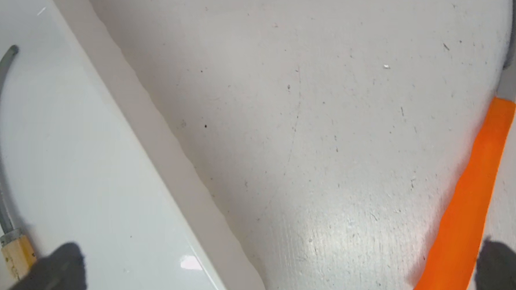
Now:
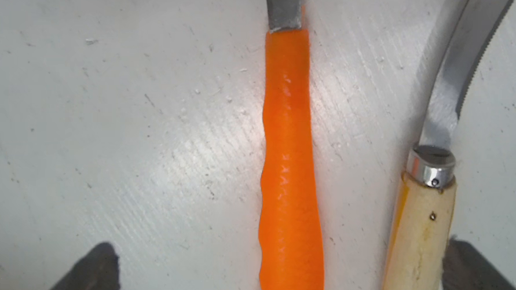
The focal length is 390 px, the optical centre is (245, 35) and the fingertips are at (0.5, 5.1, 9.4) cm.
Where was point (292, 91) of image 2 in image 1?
[495, 137]
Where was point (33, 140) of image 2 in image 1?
[319, 108]
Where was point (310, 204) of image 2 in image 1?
[482, 213]
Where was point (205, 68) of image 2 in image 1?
[444, 105]
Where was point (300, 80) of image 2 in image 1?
[502, 131]
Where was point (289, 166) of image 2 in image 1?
[477, 183]
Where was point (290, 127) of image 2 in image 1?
[487, 158]
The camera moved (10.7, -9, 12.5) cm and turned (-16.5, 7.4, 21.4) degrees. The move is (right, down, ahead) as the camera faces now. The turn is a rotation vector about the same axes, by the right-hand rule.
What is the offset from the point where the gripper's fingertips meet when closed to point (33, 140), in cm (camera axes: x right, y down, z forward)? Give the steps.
In image 1: (319, 108)
Lens distortion: small
Corrected for the turn = (319, 108) rotated by (16.5, -7.4, -21.4) degrees = (269, -25)
Parallax in x = 269 − 33 = 236 px
Pixels from centre = 269 − 245 = 24 px
Depth = (focal length × move right − pixels from centre × move ahead) ÷ parallax = (390 × 10.7 − 24 × 12.5) ÷ 236 = (4173 − 300) ÷ 236 = 3873 ÷ 236 = 16.4 cm
Right of the camera ≈ -9.0 cm
Down from the camera ≈ 4.1 cm
Offset = (right, down, depth) − fingertips = (-9.0, 4.1, 16.4) − (0.5, 5.1, 9.4) = (-9.5, -1.0, 7.0) cm
Is that point where the fingertips would close? no
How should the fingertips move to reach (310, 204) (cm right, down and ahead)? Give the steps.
In image 1: (482, 213)
Lens distortion: small
Corrected for the turn = (482, 213) rotated by (16.5, -7.4, -21.4) degrees = (431, 9)
Parallax in y = 9 − 204 = -195 px
Pixels from centre = 9 − 35 = -26 px
Depth = (focal length × move down − pixels from centre × move ahead) ÷ parallax = (390 × (-9) − (-26) × 12.5) ÷ (-195) = (-3510 − (-325)) ÷ (-195) = -3185 ÷ (-195) = 16.3 cm
Right of the camera ≈ 2.7 cm
Down from the camera ≈ 6.6 cm
Offset = (right, down, depth) − fingertips = (2.7, 6.6, 16.3) − (0.5, 5.1, 9.4) = (2.2, 1.5, 6.9) cm
Is that point where the fingertips would close? no
